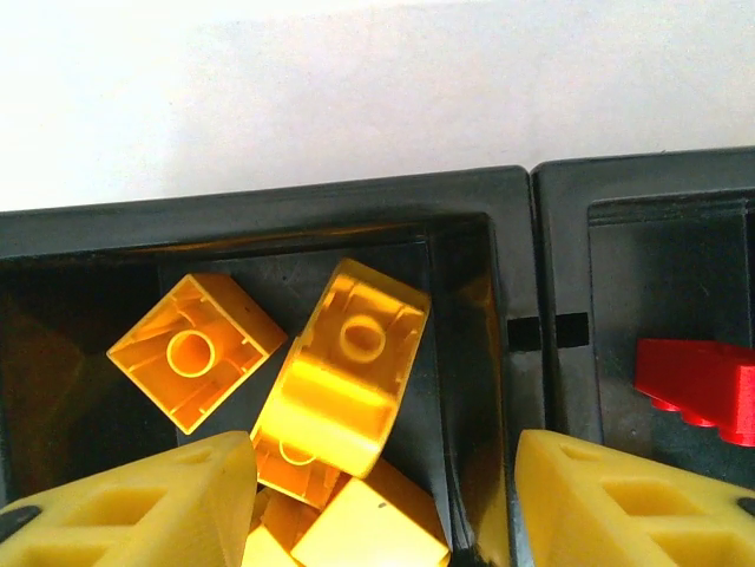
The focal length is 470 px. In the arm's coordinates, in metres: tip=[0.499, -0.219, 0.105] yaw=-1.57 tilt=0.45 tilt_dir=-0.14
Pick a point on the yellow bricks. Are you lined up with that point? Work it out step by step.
Yellow bricks: pixel (342, 379)
Where the gripper would land: (377, 412)
Error right in the image ≈ -0.010 m
Error up in the image ≈ 0.009 m
Image right, in the arm's axes = (cos(yaw), sin(yaw)) = (cos(-1.57), sin(-1.57)) = (0.001, -1.000)
Image up, in the arm's axes = (-sin(yaw), cos(yaw)) = (1.000, 0.001)
Move = error right * image right + error up * image up = -0.010 * (0.001, -1.000) + 0.009 * (1.000, 0.001) = (0.009, 0.010) m
Target = tip + move = (0.499, -0.219) + (0.009, 0.010) = (0.508, -0.209) m
Length of the move = sqrt(0.009^2 + 0.010^2) = 0.013 m
Lined up (within 0.02 m)? 0.013 < 0.02, so yes
